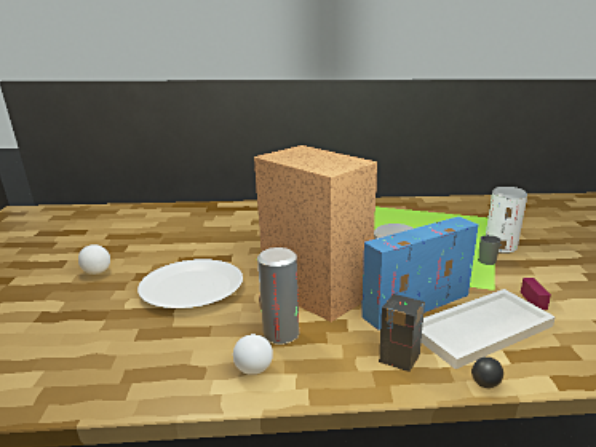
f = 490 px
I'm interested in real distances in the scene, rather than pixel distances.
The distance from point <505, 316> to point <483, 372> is 7 inches.
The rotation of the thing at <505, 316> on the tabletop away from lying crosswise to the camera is 27°.
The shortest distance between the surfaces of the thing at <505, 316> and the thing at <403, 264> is 1 inch.
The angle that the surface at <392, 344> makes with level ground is 90°.
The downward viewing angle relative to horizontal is 22°.
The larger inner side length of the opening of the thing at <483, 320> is 7 inches.
